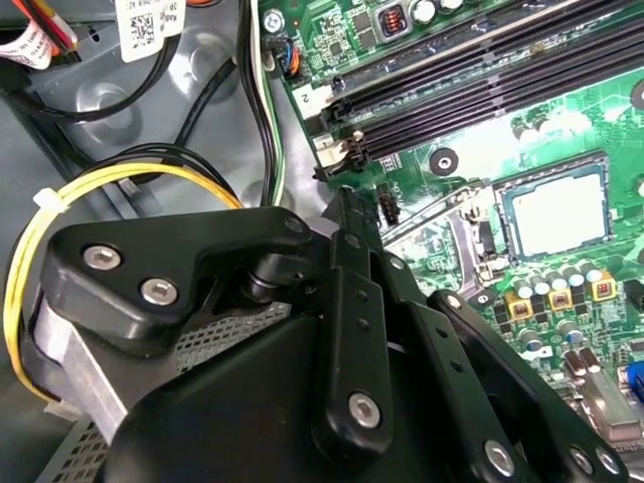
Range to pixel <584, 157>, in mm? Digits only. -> 156
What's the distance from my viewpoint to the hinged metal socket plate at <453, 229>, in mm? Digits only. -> 178
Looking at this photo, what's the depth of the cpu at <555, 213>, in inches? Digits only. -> 6.5
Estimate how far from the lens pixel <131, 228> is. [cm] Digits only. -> 8.2
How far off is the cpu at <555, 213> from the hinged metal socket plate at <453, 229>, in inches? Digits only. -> 1.6
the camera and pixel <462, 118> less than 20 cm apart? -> Yes.
